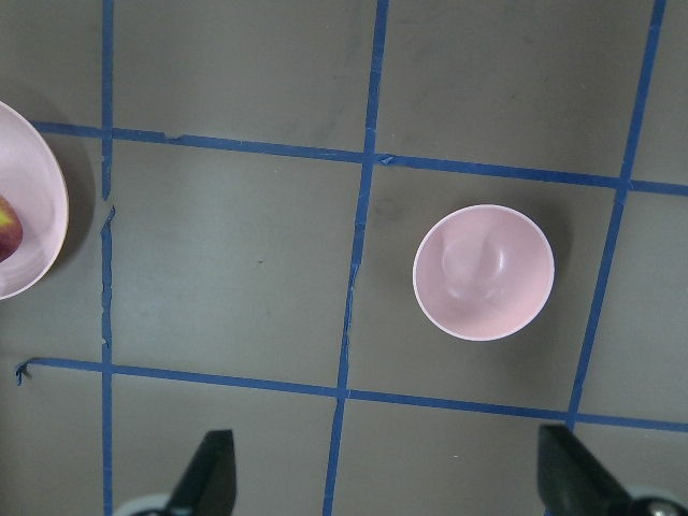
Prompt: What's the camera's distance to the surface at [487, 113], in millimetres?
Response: ~446 mm

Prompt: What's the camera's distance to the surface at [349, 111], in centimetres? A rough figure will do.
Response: ~45 cm

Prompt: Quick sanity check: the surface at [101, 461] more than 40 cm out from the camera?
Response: yep

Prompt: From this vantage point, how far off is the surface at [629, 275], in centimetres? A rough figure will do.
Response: ~48 cm

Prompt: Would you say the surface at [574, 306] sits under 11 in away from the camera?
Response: nope

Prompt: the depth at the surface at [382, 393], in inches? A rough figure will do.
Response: ~20 in

